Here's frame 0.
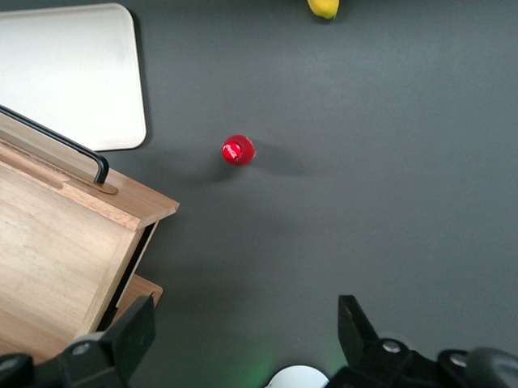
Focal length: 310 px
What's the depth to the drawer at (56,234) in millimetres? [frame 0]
402 millimetres
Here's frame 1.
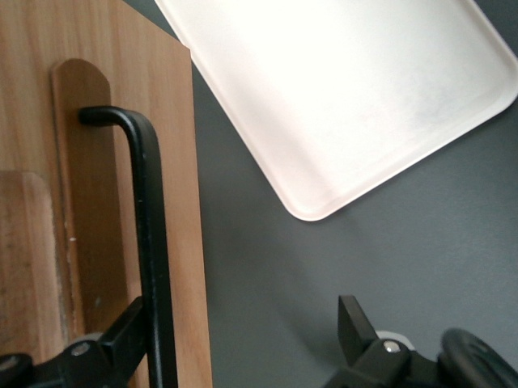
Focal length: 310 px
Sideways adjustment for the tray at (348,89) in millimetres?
right: 105 millimetres
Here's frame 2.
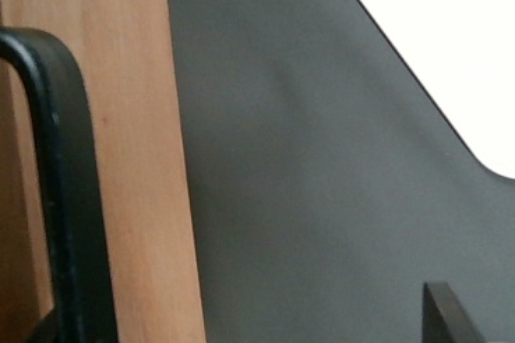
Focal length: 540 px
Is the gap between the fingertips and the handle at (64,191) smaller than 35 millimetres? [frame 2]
nope
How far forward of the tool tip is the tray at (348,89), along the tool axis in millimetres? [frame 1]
216 millimetres
